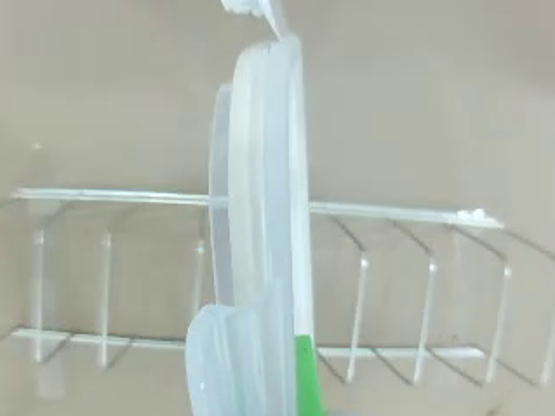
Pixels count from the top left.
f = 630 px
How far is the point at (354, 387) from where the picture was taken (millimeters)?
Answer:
401 millimeters
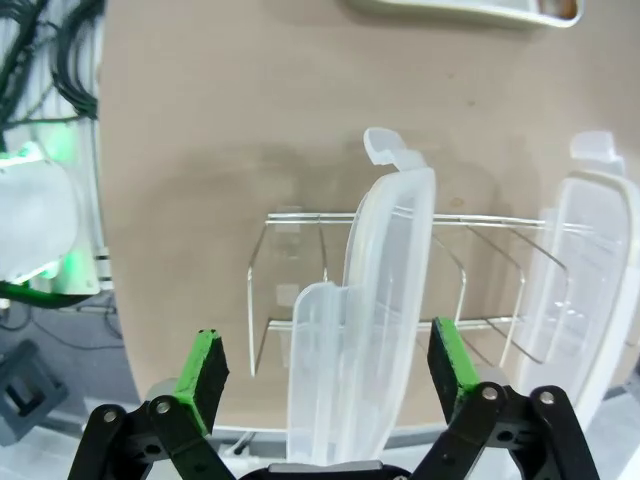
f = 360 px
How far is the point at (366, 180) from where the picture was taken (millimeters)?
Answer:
265 millimeters
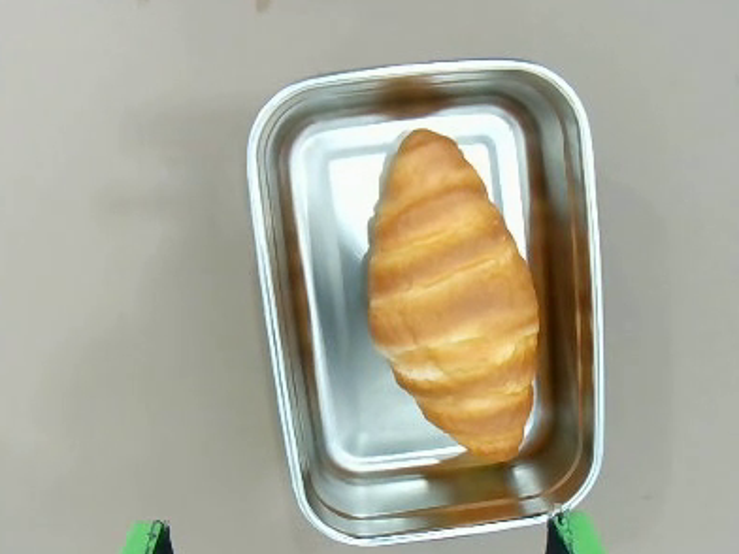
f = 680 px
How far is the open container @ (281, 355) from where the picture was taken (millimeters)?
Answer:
259 millimeters
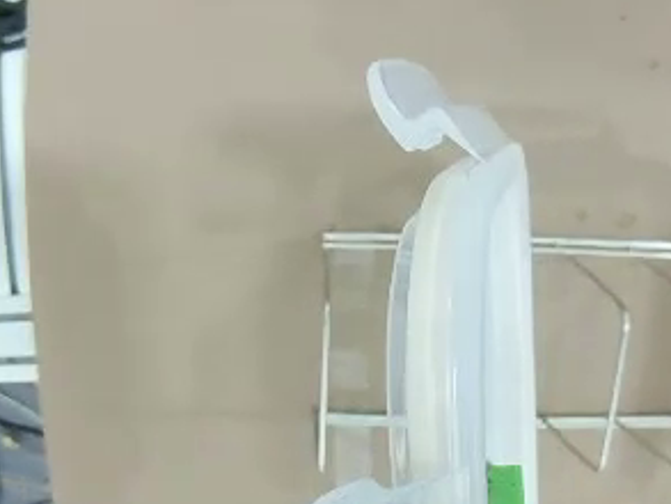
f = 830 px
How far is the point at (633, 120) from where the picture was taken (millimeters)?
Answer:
379 millimeters
